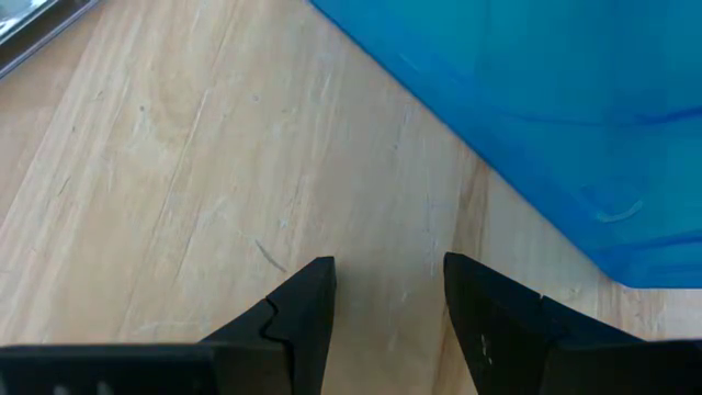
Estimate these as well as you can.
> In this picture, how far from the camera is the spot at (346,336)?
In this image, the depth of the spot at (346,336) is roughly 102 mm.
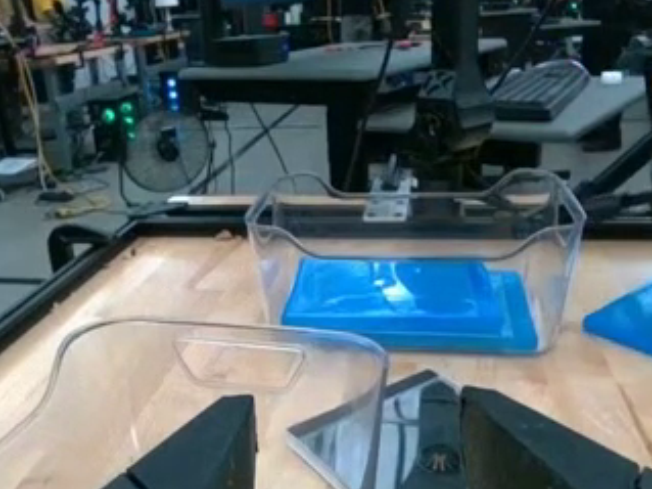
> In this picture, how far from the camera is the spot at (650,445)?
In this image, the depth of the spot at (650,445) is roughly 409 mm.
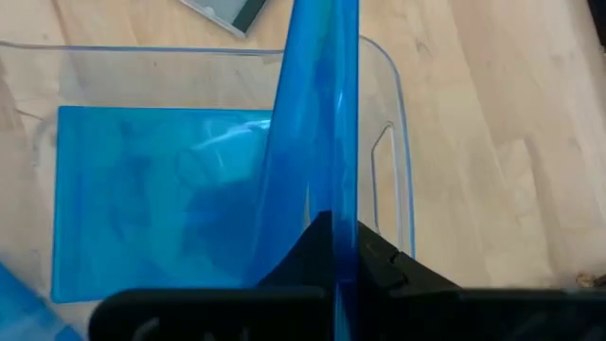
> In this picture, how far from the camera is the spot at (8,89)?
In this image, the depth of the spot at (8,89) is roughly 224 mm.
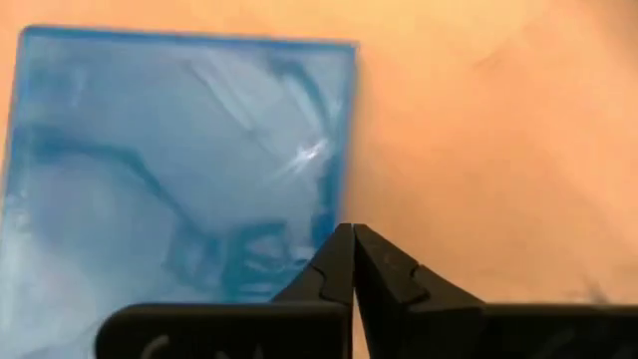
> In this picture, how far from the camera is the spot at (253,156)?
In this image, the depth of the spot at (253,156) is roughly 137 mm.
